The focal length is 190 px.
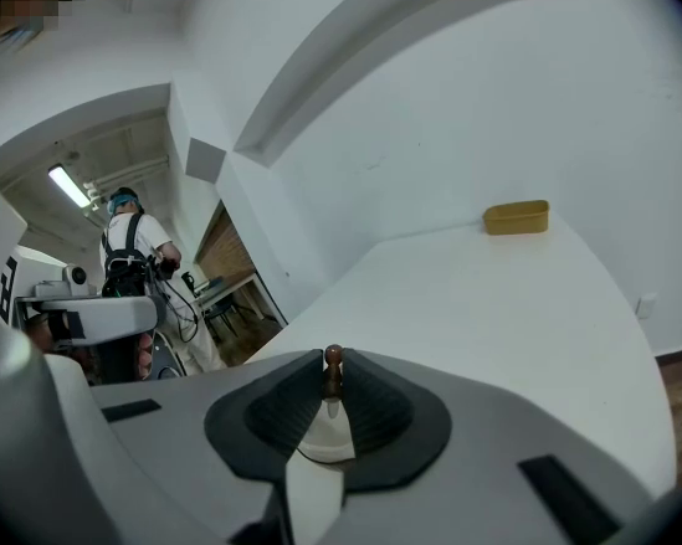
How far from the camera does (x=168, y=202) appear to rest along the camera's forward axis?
11.346ft

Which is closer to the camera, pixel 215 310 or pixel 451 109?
pixel 451 109

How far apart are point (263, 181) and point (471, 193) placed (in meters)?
0.97

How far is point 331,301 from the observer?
0.49 metres

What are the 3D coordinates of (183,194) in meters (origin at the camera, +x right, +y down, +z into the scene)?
(-2.233, -1.075, 2.022)

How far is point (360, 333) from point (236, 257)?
2284 millimetres

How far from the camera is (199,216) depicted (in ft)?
6.33

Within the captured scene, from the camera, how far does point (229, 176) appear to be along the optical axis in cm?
89.5

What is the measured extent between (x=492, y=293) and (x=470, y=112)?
477 millimetres

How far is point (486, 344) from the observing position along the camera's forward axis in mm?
203

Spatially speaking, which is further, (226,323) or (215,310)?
(226,323)

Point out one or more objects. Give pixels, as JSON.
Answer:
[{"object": "small yellow-brown block", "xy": [514, 216]}, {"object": "spoon", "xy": [332, 370]}]

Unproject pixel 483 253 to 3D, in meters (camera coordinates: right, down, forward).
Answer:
(0.319, -0.037, 0.363)

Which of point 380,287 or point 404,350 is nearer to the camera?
point 404,350

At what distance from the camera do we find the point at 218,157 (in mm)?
817

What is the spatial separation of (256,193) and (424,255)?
879 mm

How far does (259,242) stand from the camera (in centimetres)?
103.9

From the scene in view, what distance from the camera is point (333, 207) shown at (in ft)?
2.69
